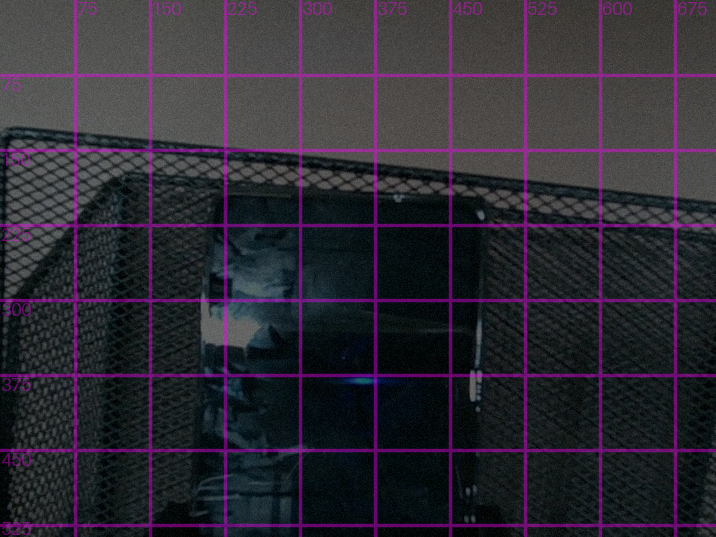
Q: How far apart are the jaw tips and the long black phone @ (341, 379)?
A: 5.1 centimeters
